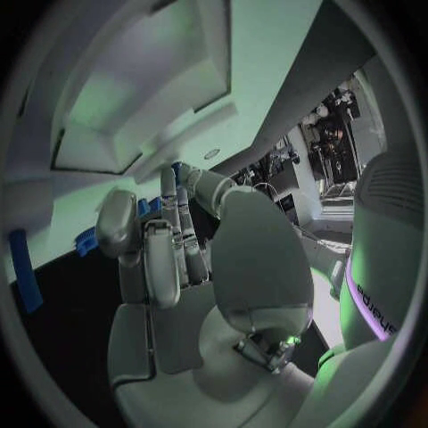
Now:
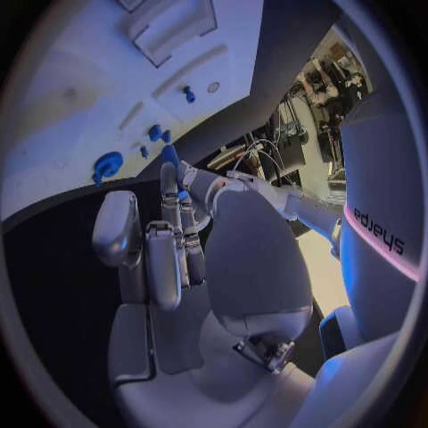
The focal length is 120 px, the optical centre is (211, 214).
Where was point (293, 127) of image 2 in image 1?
[286, 151]
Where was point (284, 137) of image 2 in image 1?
[278, 163]
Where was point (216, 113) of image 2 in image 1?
[212, 167]
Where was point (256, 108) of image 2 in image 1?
[255, 152]
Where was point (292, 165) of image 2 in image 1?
[285, 190]
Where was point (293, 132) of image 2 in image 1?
[286, 156]
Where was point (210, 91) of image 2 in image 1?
[208, 157]
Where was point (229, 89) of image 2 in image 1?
[230, 148]
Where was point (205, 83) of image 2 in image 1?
[201, 151]
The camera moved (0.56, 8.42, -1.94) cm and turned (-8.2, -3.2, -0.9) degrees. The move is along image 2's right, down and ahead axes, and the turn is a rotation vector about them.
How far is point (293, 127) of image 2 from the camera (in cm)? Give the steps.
Match in image 1: (286, 151)
Lens distortion: too large to triangulate
Depth by eye ≈ 111.2 cm
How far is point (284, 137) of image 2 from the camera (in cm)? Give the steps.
Match in image 1: (278, 163)
Lens distortion: too large to triangulate
Depth by eye ≈ 128.3 cm
